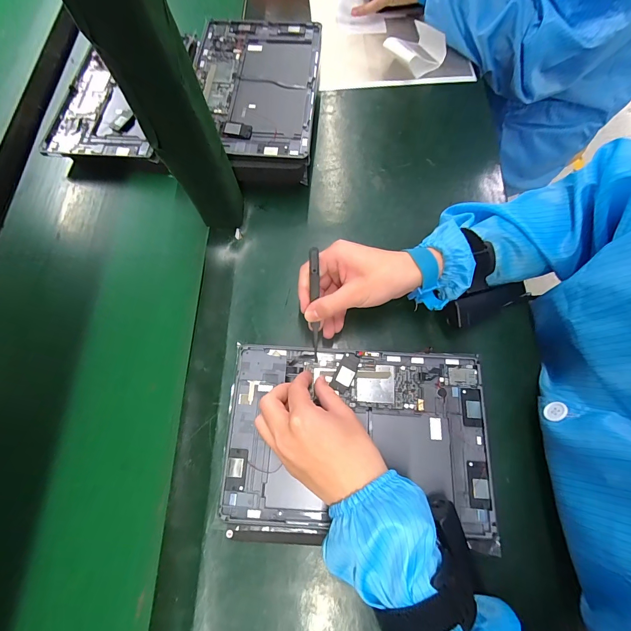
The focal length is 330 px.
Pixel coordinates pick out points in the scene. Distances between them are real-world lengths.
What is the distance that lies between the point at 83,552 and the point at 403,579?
324 millimetres

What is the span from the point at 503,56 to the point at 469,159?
196mm

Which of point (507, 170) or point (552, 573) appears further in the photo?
point (507, 170)

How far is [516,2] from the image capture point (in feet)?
1.543

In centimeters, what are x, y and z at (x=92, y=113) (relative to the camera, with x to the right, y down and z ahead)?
(-32.6, -29.4, 48.1)

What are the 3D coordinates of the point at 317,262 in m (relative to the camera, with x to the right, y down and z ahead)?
(0.002, -0.053, 0.328)

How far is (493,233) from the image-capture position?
0.328 m

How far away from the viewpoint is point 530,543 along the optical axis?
335 millimetres

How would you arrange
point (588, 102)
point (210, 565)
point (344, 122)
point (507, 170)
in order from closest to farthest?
point (210, 565) < point (344, 122) < point (588, 102) < point (507, 170)

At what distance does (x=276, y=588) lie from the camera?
301mm

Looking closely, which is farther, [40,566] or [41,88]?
[41,88]

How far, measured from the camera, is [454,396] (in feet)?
1.112

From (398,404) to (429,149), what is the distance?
1.203 feet

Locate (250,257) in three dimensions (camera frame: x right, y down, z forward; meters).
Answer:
(-0.080, -0.072, 0.408)

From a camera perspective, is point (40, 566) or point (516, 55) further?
point (516, 55)

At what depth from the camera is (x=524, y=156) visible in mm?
716

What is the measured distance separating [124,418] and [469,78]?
69.5 centimetres

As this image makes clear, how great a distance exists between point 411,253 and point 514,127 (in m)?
0.560

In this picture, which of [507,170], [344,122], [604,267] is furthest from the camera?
[507,170]

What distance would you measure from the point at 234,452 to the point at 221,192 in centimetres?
27.1

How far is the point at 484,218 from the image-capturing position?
0.359 meters

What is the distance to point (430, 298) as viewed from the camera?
0.332m

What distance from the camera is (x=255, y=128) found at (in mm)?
400
